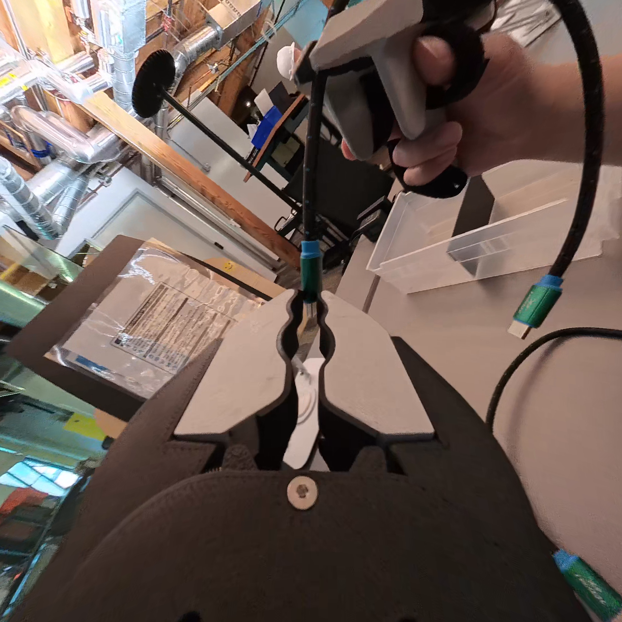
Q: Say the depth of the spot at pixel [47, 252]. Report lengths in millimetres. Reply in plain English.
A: Roughly 2200 millimetres.
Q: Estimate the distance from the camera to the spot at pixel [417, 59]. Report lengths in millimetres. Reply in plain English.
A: It's about 128 millimetres away.
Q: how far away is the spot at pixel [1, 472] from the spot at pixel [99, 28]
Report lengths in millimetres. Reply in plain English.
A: Just about 7127 millimetres.
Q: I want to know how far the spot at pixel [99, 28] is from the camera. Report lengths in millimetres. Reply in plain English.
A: It's roughly 1975 millimetres from the lens.
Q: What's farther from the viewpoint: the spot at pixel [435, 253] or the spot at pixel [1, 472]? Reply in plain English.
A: The spot at pixel [1, 472], by depth.
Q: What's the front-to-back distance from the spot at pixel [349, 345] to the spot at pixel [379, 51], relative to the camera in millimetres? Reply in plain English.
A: Close to 27 millimetres.
